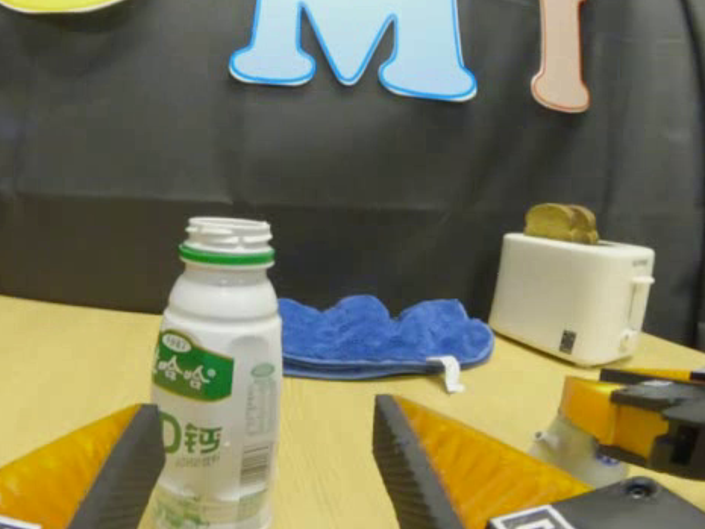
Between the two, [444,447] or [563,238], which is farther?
[563,238]

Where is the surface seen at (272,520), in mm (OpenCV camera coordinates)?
(-38, 175, 248)

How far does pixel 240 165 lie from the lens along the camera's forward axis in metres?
0.648

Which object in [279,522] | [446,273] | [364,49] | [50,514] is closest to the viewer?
[50,514]

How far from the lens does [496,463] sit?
0.368 feet

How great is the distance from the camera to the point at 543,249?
2.139 ft

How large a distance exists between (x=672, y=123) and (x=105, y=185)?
108.3cm

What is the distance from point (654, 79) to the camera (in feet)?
2.628

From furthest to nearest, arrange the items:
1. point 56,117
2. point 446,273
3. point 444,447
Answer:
1. point 446,273
2. point 56,117
3. point 444,447

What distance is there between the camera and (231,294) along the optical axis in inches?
8.02

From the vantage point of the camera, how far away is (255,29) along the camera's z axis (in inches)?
24.23

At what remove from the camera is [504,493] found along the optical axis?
0.098 m

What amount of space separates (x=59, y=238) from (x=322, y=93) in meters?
0.456

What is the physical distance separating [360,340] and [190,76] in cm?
46.8

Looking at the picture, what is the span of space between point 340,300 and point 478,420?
1.093 feet

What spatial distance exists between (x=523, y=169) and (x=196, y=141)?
520mm

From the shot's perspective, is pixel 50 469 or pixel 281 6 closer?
pixel 50 469

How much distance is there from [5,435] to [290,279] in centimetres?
46.6

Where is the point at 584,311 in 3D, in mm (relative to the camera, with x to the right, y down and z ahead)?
(302, 77, 576)

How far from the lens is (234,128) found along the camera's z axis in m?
0.636

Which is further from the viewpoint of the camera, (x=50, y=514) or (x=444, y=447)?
(x=444, y=447)

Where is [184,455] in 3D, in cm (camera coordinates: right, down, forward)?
(-7.3, 10.5, 20.2)

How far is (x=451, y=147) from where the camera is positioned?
0.717 meters
